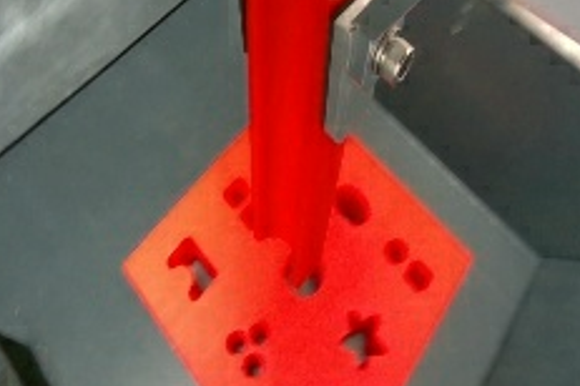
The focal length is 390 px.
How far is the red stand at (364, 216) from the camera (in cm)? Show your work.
True size ≈ 25.0 cm
Endpoints: (216, 162), (468, 254)
Apparent size = √((468 - 216)² + (254 - 162)²) = 268 px
Distance = focal length × true size / apparent size = 390 × 25.0 / 268 = 36.4 cm
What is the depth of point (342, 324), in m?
0.337
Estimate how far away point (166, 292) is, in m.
0.344
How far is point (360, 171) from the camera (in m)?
0.395
